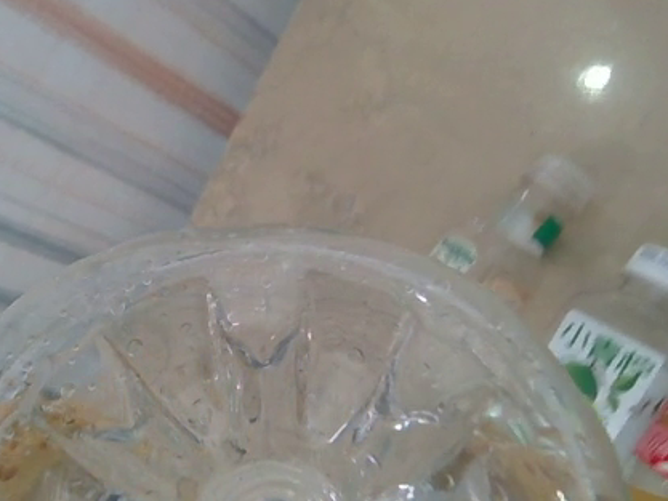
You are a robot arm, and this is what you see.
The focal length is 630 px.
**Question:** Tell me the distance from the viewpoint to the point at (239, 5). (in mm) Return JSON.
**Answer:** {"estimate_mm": 732}

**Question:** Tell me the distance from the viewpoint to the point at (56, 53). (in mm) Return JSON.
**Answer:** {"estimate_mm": 621}

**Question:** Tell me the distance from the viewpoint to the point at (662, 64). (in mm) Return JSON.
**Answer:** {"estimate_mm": 412}

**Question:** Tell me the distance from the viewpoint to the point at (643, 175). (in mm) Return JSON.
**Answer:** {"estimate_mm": 395}

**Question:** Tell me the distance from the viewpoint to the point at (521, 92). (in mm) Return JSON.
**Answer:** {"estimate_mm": 472}

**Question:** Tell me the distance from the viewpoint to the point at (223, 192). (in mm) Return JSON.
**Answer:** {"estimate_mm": 674}

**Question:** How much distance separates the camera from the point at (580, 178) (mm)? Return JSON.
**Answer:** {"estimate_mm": 396}

